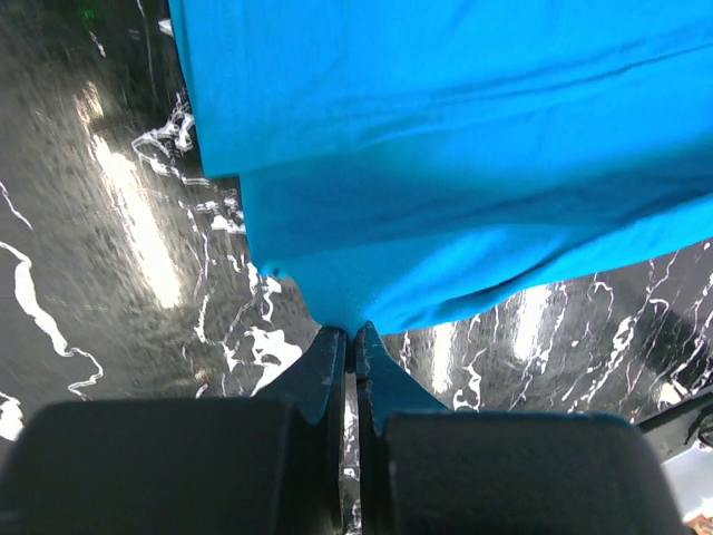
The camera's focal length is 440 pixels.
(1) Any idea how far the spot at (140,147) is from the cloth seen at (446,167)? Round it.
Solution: 13 centimetres.
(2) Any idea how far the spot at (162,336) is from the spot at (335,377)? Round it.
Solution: 14 centimetres.
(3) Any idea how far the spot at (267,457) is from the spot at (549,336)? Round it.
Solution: 34 centimetres.
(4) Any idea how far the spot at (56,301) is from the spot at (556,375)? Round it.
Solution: 37 centimetres.
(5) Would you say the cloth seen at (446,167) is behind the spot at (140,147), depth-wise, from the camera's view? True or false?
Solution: True.
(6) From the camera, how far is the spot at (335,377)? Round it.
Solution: 10 centimetres.
